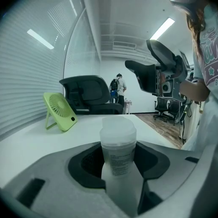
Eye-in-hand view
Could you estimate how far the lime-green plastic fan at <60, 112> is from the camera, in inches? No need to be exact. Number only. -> 9
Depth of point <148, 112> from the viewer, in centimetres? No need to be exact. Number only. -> 279
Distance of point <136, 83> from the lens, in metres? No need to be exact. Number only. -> 2.61
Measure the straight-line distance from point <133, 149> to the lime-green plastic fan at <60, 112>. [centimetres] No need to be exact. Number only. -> 28
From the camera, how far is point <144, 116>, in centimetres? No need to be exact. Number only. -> 240
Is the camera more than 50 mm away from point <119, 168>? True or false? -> true
